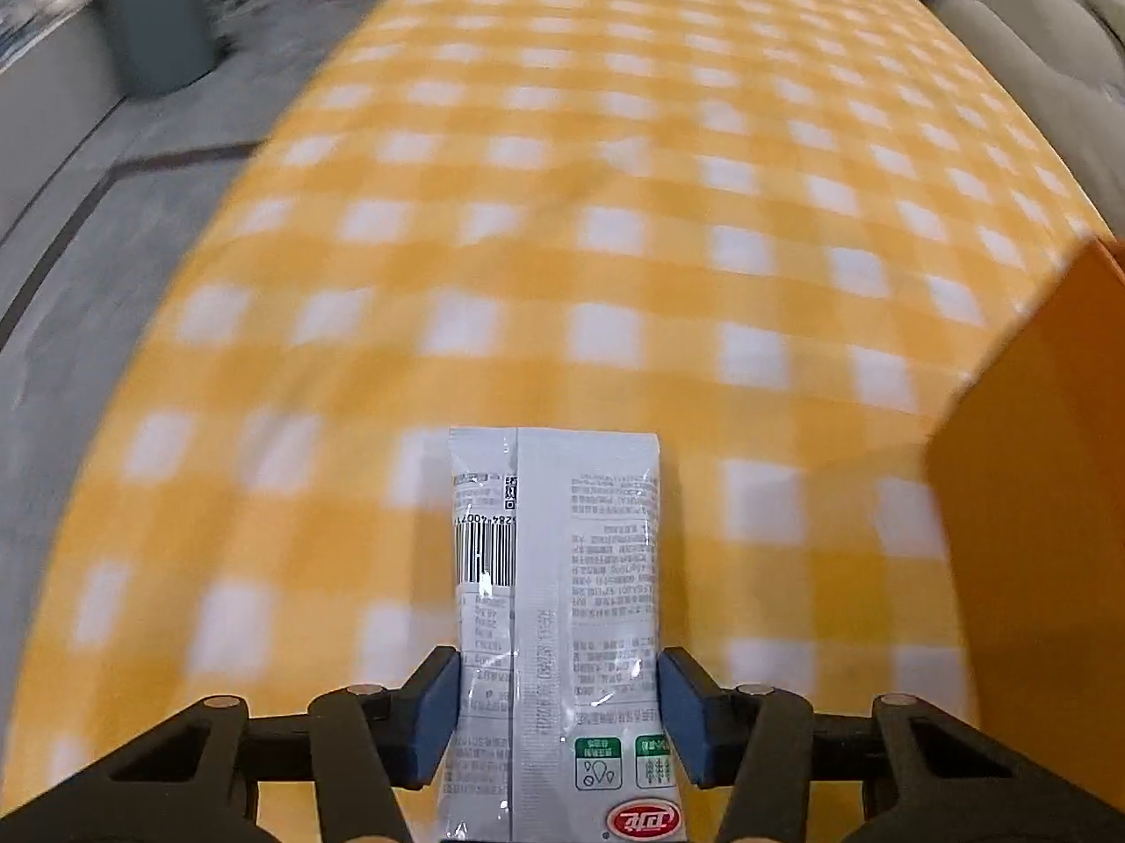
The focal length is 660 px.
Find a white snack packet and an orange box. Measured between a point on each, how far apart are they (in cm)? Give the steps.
White snack packet: pixel (560, 607), depth ≈ 14.8 cm
Orange box: pixel (1092, 554), depth ≈ 12.7 cm
Gap in the image plane ≈ 13.6 cm
Depth gap = 14.8 - 12.7 = 2.1 cm
Distance = sqrt(gap in the image plane^2 + depth gap^2) = sqrt(13.6^2 + 2.1^2) = 13.8 cm
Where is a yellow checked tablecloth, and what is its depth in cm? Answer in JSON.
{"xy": [609, 212], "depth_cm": 26.6}
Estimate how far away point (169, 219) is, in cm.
84.4
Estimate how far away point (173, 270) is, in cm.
78.7
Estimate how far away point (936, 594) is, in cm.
19.4
